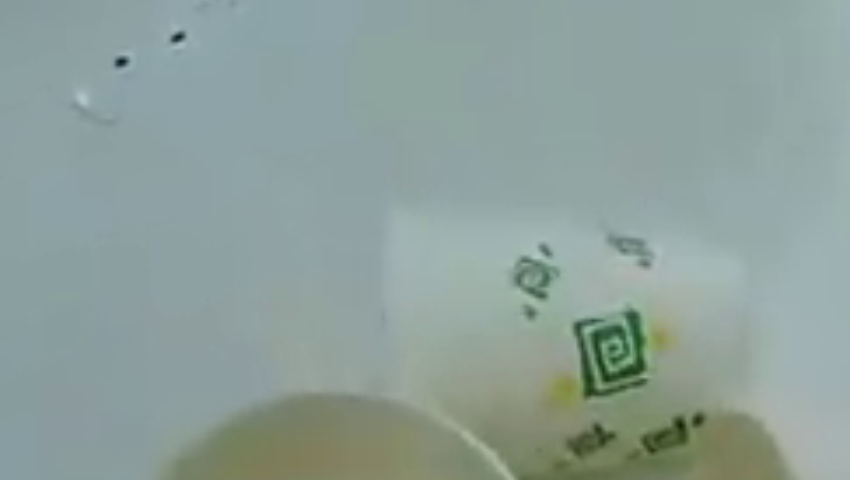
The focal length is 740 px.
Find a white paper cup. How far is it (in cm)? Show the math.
Location: (578, 345)
Opposite edges: (555, 473), (571, 221)
Size in pixels = √((571 - 555)² + (473 - 221)²) = 253 px
Physical size ≈ 5.7 cm
Depth = focal length × physical size / size in pixels = 740 × 5.7 / 253 = 16.7 cm
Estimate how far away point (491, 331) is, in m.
0.150
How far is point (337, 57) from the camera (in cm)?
32.0
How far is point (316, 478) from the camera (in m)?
0.137
